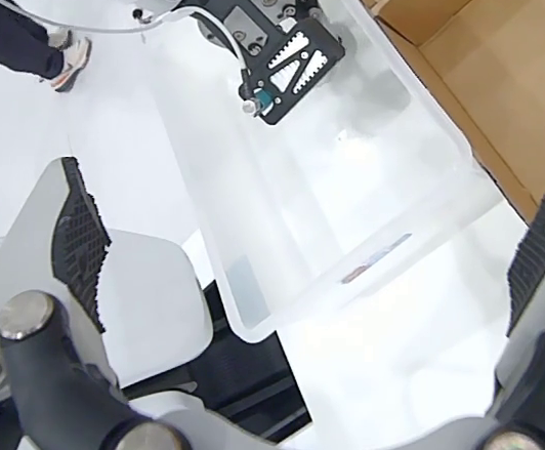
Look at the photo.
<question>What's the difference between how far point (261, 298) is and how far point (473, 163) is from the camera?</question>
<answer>About 12.3 centimeters further away.</answer>
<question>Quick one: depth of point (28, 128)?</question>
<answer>Maybe 261.8 centimeters.</answer>
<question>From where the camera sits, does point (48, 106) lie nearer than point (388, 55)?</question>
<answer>nope</answer>
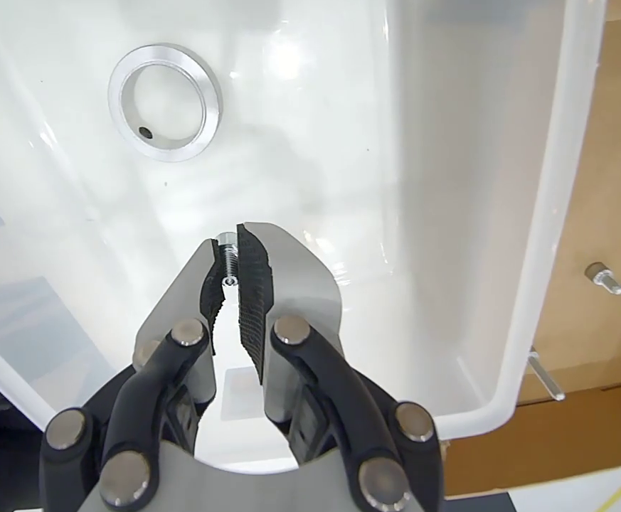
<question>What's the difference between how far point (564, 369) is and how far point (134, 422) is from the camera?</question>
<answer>About 24.4 centimeters further away.</answer>
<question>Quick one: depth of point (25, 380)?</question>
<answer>Maybe 12.3 centimeters.</answer>
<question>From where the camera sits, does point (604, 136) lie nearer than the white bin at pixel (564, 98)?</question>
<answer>nope</answer>
